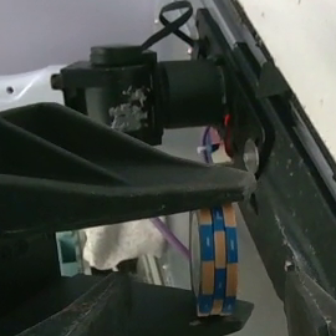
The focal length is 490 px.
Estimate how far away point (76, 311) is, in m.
0.107
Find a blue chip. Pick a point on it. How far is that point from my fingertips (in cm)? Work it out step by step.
Where the fingertips would meet: at (208, 278), depth ≈ 14.9 cm
Blue chip: at (215, 262), depth ≈ 13.8 cm
Forward = object depth - fingertip depth = 13.8 - 14.9 = -1.1 cm
Right of the fingertips ≈ 0.2 cm
Down from the fingertips ≈ -0.6 cm
Distance = √(forward² + right² + down²) = √((-1.1)² + 0.2² + (-0.6)²) = 1.3 cm
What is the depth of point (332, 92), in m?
0.303
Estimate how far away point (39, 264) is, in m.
0.181
